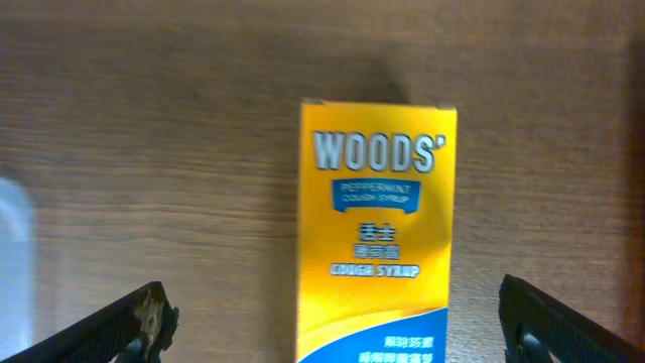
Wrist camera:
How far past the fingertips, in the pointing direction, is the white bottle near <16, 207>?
About 6.4 cm along the axis.

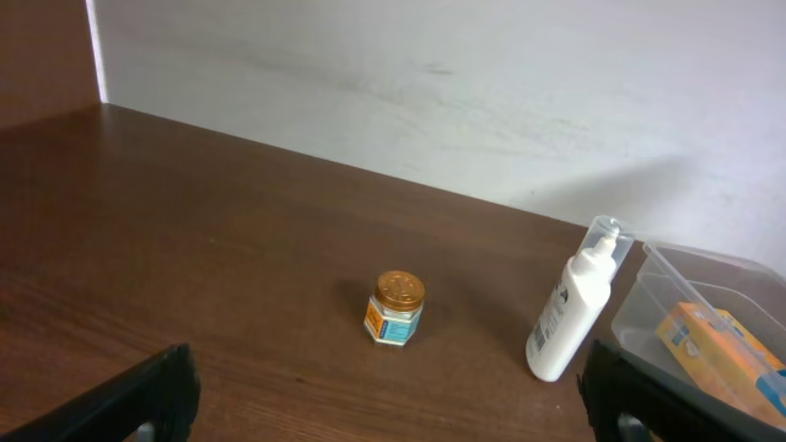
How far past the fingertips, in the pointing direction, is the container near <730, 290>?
About 24.2 cm along the axis.

